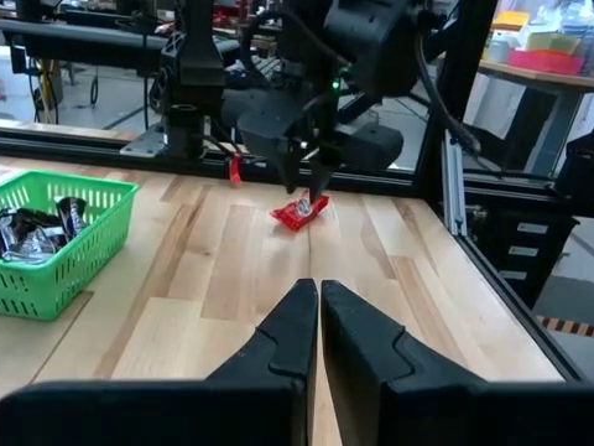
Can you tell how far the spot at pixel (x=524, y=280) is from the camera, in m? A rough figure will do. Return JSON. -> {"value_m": 0.65}
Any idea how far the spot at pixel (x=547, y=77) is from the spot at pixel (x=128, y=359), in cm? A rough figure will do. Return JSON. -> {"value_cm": 200}
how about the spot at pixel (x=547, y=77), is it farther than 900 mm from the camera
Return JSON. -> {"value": true}
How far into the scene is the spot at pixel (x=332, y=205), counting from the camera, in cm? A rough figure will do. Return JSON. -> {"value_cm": 54}
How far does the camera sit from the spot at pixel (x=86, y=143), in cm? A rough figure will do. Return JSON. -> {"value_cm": 59}
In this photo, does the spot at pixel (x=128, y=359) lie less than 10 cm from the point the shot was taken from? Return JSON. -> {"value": false}
